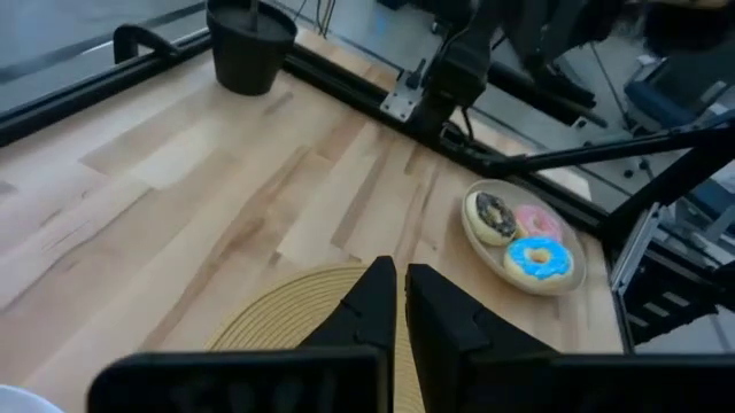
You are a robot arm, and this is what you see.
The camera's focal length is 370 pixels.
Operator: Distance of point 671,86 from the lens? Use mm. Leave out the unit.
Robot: 2949
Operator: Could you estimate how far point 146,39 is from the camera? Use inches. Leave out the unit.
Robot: 19.4
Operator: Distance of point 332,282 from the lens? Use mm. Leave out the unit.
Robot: 388
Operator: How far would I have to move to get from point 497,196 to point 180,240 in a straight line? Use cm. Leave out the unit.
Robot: 42.5
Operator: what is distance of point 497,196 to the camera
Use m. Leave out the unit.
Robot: 0.555
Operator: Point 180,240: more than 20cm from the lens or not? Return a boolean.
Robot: true
